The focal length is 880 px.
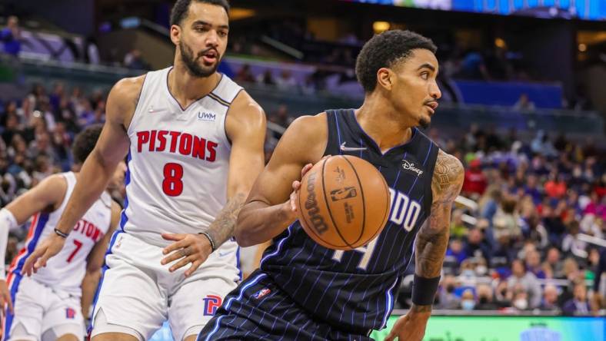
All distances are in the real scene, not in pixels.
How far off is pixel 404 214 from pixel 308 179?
643 mm

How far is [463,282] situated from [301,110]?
849 cm

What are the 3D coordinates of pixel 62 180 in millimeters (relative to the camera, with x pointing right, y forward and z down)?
(-1635, 5961, 71)

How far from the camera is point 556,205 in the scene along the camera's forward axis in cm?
1844

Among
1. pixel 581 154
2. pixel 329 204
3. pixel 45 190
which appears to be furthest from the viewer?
pixel 581 154

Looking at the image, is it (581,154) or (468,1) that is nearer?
(581,154)

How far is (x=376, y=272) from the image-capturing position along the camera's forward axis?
3.72m

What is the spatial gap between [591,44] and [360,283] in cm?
3407

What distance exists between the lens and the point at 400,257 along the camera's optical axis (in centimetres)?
382

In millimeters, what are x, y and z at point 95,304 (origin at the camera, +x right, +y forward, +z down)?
(-1023, 4324, 662)

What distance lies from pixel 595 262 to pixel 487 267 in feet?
7.06

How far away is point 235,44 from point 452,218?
13291mm

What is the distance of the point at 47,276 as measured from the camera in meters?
6.12

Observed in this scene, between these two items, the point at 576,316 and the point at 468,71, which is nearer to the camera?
the point at 576,316

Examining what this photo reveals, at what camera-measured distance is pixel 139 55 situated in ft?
68.1

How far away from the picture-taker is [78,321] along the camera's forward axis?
6.12m

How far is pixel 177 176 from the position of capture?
455 cm

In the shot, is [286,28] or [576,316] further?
[286,28]

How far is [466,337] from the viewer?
26.6ft

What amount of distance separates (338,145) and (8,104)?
11474mm

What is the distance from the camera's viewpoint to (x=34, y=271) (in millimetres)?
4973

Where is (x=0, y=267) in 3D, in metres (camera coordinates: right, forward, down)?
(-1.85, 5.36, 0.59)

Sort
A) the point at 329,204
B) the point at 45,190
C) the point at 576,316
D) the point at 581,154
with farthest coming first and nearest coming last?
the point at 581,154 → the point at 576,316 → the point at 45,190 → the point at 329,204
